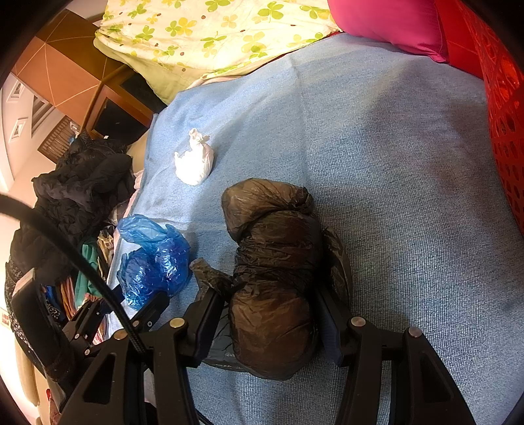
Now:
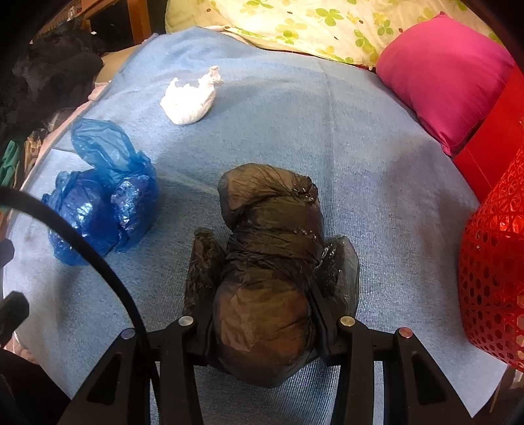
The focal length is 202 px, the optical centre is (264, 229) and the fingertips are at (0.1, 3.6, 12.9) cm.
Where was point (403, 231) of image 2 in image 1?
[405, 179]
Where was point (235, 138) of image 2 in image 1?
[234, 175]
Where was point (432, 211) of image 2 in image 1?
[446, 134]
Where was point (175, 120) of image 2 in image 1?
[193, 183]
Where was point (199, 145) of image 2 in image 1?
[212, 194]
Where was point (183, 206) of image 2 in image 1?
[211, 247]
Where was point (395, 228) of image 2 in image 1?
[394, 180]
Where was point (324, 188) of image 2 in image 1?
[304, 182]
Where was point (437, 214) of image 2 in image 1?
[454, 133]
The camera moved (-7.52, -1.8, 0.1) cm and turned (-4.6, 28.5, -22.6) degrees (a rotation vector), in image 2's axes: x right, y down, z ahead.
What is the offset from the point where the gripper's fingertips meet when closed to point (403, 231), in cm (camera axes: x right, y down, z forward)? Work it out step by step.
In image 1: (405, 179)
Lens distortion: noticeable, but triangulation still works here
With the camera's turn undone = (405, 179) rotated by (4.6, -28.5, 22.6) degrees = (299, 203)
Parallax in x = 299 - 403 = -104 px
Pixels from centre = 299 - 264 = 35 px
Depth = (focal length · move right - pixels from centre · move ahead) / parallax = (202 · (-7.52) - 35 · 0.1) / (-104) = (-1519.04 - 3.5) / (-104) = -1522.54 / (-104) = 14.6 cm
Right of the camera ≈ 12.2 cm
Down from the camera ≈ 0.2 cm
From the fingertips = (right, down, depth) - fingertips = (12.2, 0.2, 14.6) - (0.1, 3.6, 12.9) = (12.1, -3.4, 1.7) cm
Between the fingers? no
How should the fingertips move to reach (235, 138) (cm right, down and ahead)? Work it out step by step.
In image 1: (234, 175)
Lens distortion: small
With the camera's turn undone = (234, 175) rotated by (4.6, -28.5, 22.6) degrees = (148, 113)
Parallax in x = 148 - 235 = -87 px
Pixels from centre = 148 - 264 = -116 px
Depth = (focal length · move right - pixels from centre · move ahead) / parallax = (202 · (-7.52) - (-116) · 0.1) / (-87) = (-1519.04 - (-11.6)) / (-87) = -1507.44 / (-87) = 17.3 cm
Right of the camera ≈ -2.7 cm
Down from the camera ≈ -8.5 cm
From the fingertips = (right, down, depth) - fingertips = (-2.7, -8.5, 17.3) - (0.1, 3.6, 12.9) = (-2.8, -12.1, 4.4) cm
Between the fingers? no
